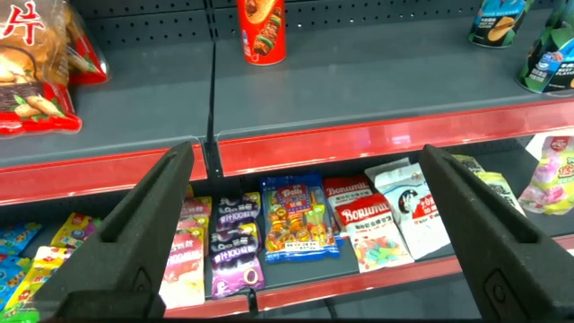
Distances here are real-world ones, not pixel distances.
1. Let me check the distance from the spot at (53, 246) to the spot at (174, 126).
586 millimeters
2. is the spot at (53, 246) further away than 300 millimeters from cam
yes
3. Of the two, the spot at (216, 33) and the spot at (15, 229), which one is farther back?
the spot at (15, 229)
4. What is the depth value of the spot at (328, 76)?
413 millimeters
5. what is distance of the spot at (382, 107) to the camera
345 millimeters
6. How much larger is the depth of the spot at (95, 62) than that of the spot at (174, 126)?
91 millimeters
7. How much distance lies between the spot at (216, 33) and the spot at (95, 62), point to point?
201 millimeters
